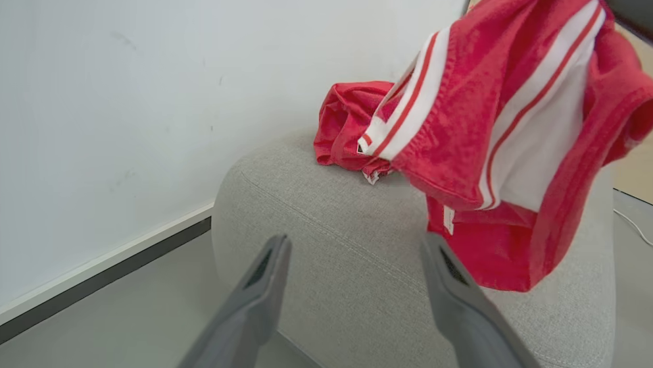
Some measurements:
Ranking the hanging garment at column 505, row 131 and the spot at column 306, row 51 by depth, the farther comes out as the spot at column 306, row 51.
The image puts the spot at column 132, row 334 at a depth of 0.572 m.
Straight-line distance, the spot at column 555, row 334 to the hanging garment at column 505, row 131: 0.248 m.
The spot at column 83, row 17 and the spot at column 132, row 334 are 0.510 m apart.
